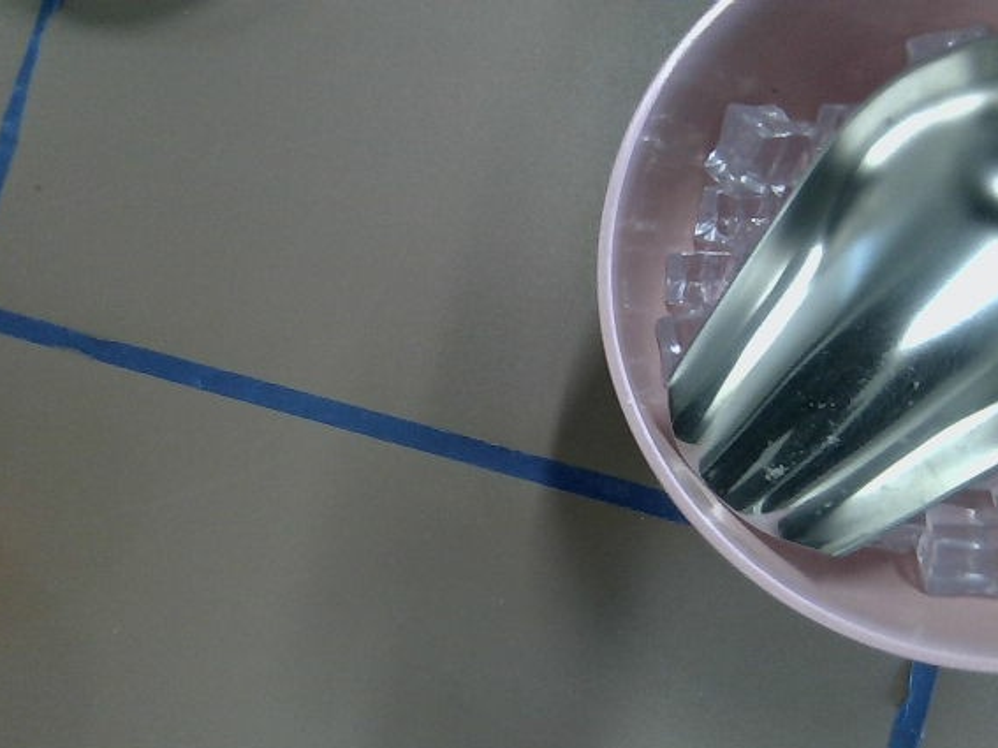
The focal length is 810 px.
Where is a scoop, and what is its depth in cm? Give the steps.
Location: (889, 351)
Edges: (875, 95), (875, 535)
Apparent size = 535 − 95 = 440 px
True size ≈ 12.0 cm
Depth = focal length × true size ÷ apparent size = 810 × 12.0 ÷ 440 = 22.1 cm
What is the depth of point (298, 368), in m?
0.322
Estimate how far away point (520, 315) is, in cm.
31.5
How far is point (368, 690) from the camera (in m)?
0.310
